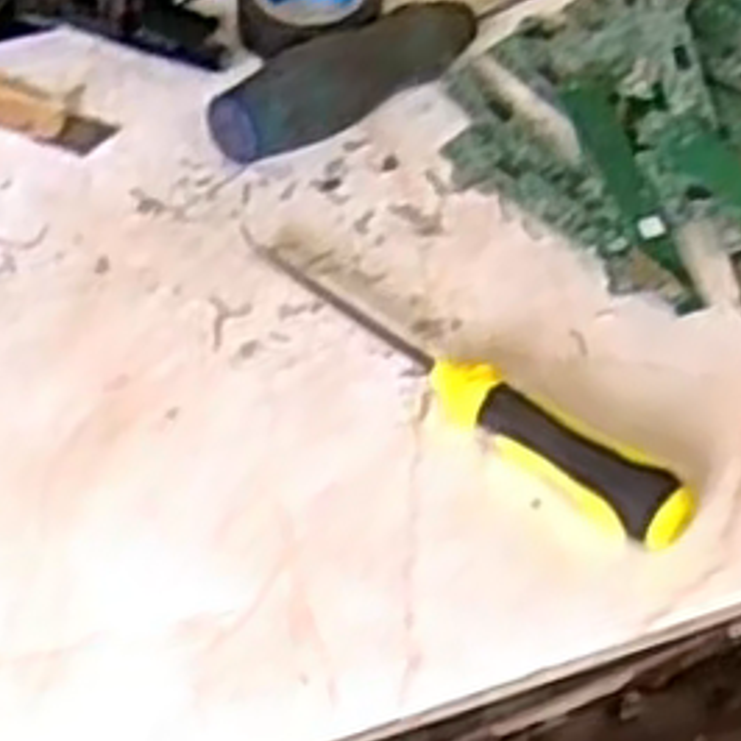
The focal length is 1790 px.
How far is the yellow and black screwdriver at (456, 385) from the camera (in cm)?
53.7
